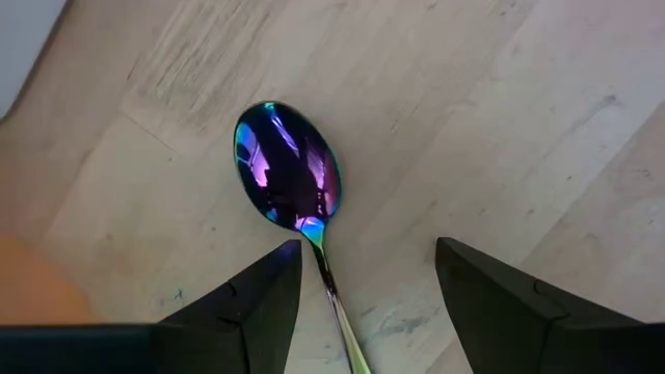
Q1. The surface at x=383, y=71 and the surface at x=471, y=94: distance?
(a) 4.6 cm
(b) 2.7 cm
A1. (b) 2.7 cm

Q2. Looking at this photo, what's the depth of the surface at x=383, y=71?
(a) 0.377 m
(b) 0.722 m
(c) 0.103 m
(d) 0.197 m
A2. (c) 0.103 m

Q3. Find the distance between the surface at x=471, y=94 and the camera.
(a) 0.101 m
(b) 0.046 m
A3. (a) 0.101 m

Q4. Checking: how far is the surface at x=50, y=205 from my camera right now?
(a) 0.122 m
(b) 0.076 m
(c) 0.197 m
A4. (a) 0.122 m

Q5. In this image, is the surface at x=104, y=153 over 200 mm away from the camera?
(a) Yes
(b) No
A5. (b) No

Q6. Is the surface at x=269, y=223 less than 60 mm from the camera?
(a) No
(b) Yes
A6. (a) No

